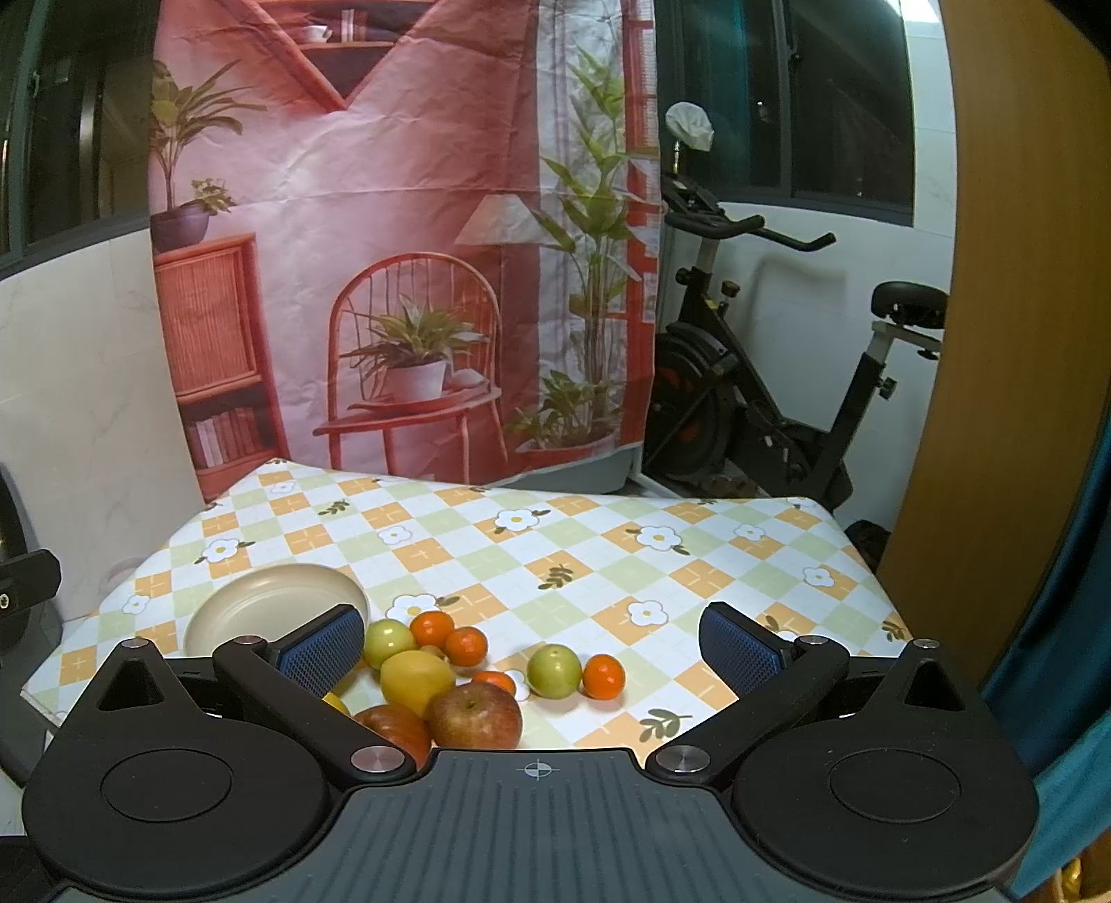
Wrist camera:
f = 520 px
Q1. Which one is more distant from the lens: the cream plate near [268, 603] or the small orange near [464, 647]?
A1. The cream plate

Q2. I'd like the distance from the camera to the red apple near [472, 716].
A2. 32.9 cm

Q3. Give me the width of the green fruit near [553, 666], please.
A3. 4.3 cm

